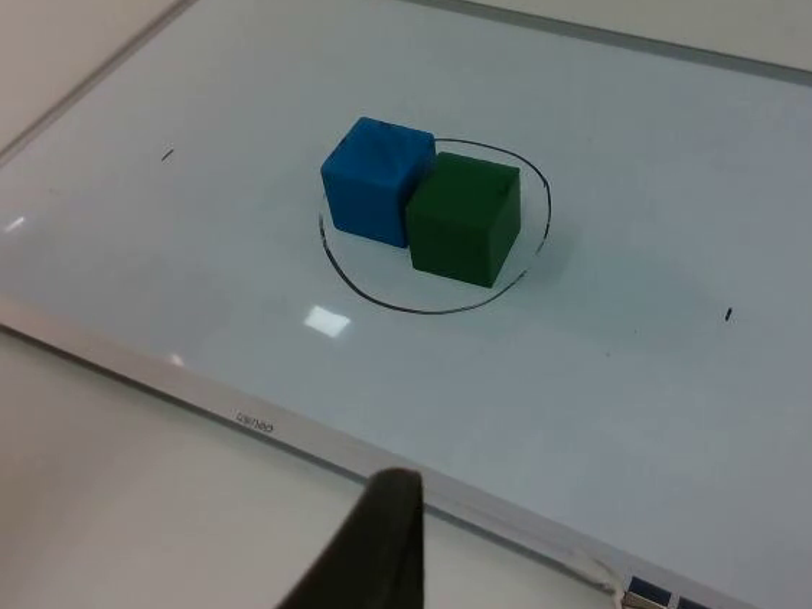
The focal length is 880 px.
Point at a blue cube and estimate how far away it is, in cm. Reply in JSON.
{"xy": [380, 160], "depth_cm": 49.7}
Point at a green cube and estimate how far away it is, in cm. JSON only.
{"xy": [463, 209], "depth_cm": 46.9}
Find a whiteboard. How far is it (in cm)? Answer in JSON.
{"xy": [671, 404], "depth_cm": 44.0}
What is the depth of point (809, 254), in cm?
50.0
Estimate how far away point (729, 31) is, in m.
0.656
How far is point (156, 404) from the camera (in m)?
0.466
